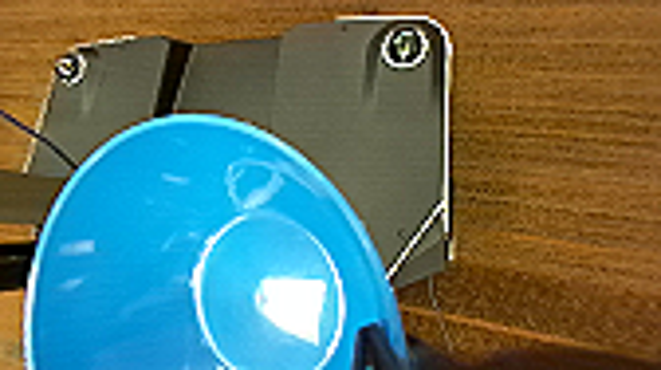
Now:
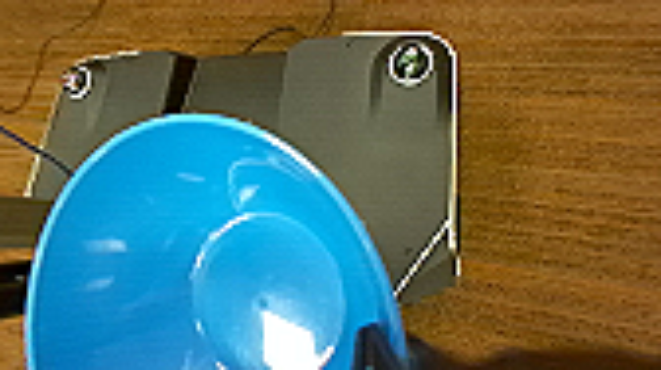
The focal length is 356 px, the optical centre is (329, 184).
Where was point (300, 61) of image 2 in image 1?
[296, 45]
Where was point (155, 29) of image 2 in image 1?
[145, 11]
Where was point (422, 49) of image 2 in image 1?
[418, 33]
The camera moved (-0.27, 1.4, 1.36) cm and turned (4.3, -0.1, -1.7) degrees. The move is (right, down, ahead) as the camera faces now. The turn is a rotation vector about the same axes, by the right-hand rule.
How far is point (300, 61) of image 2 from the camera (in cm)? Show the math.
Same point in image 1: (296, 45)
Lens distortion: small
Without the rotation = (296, 45) rotated by (-4.3, 0.1, 1.7) degrees = (301, 74)
Disparity in y = 74 - 61 = 13 px
Pixels from centre = 74 - 184 = -110 px
Depth = (focal length × move down - pixels from centre × move ahead) / disparity = (356 × 1.4 - (-110) × 1.36) / 13 = (498.4 - (-149.6)) / 13 = 648 / 13 = 49.8 cm
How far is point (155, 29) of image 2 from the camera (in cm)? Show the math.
Same point in image 1: (145, 11)
Lens distortion: small
Without the rotation = (145, 11) rotated by (-4.3, 0.1, 1.7) degrees = (156, 38)
Disparity in y = 38 - 29 = 9 px, too small to triangulate
Depth by eye ≈ 75.8 cm
